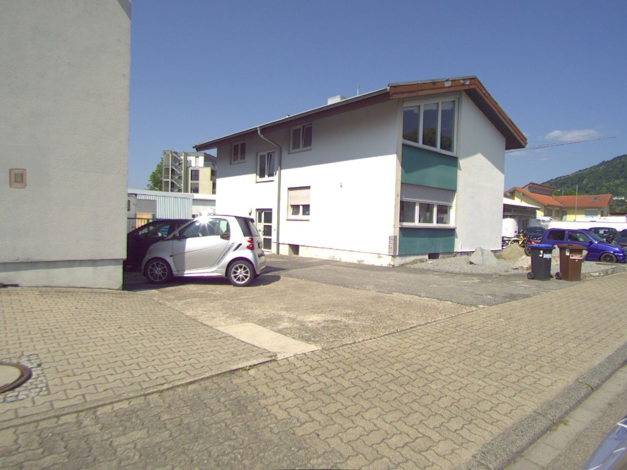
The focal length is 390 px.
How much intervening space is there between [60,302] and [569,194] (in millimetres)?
85001

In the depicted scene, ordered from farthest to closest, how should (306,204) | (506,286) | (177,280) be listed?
(306,204)
(177,280)
(506,286)

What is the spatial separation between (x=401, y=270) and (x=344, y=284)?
11.6 ft

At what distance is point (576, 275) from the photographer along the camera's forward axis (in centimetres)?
1010

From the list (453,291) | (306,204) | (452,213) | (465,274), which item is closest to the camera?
(453,291)

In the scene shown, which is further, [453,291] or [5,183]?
[453,291]

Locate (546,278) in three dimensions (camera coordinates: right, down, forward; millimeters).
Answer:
(6088, 1105, 10152)

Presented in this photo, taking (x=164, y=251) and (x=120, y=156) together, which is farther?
(x=164, y=251)

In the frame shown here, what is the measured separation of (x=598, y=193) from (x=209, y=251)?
81.2 metres

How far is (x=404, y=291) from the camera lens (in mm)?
7861

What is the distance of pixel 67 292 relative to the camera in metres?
6.42

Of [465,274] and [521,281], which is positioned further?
[465,274]

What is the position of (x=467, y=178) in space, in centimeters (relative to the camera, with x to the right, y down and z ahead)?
(624, -221, 1565)

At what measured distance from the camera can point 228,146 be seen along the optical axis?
21251mm

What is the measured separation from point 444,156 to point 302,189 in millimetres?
5837

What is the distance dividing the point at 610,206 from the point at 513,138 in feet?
220

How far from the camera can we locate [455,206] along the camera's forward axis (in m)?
15.2

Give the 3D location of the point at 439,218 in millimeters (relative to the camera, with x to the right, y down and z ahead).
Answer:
(4937, -616, 15124)

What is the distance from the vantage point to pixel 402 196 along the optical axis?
1307cm

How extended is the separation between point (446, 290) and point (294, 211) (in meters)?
10.4

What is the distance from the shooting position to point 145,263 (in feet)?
28.8

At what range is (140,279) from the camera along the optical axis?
911cm

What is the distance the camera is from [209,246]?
8.63 m
